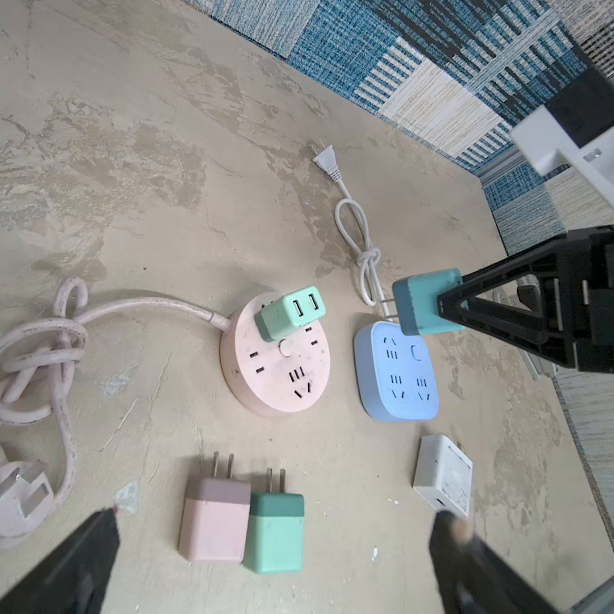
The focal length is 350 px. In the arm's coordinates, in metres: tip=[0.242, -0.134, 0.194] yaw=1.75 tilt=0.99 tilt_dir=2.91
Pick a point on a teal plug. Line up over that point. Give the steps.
Teal plug: at (300, 308)
Spot straight below the gripper: (126, 470)
Gap right in the picture: about 0.099 m
Gap up in the picture: about 0.105 m
Picture right, in the arm's axes = (cos(yaw), sin(yaw)) = (cos(1.75), sin(1.75)) = (-0.178, 0.984)
Picture up, in the arm's axes = (-sin(yaw), cos(yaw)) = (-0.984, -0.178)
Move = gap right * picture right + gap up * picture up = 0.099 * (-0.178, 0.984) + 0.105 * (-0.984, -0.178) = (-0.121, 0.079) m
New position = tip + move = (0.242, -0.134) + (-0.121, 0.079) = (0.121, -0.055) m
Distance to move = sqrt((-0.121)^2 + 0.079^2) = 0.145 m
Lined up to begin with (within 0.02 m)? 0.145 >= 0.02, so no
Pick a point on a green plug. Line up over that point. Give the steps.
Green plug: at (275, 533)
Spot straight below the gripper: (126, 470)
Gap right in the picture: about 0.101 m
Gap up in the picture: about -0.041 m
Picture right, in the arm's axes = (cos(yaw), sin(yaw)) = (cos(1.75), sin(1.75)) = (-0.178, 0.984)
Picture up, in the arm's axes = (-sin(yaw), cos(yaw)) = (-0.984, -0.178)
Move = gap right * picture right + gap up * picture up = 0.101 * (-0.178, 0.984) + (-0.041) * (-0.984, -0.178) = (0.022, 0.107) m
New position = tip + move = (0.242, -0.134) + (0.022, 0.107) = (0.264, -0.027) m
Distance to move = sqrt(0.022^2 + 0.107^2) = 0.109 m
Lined up to begin with (within 0.02 m)? 0.109 >= 0.02, so no
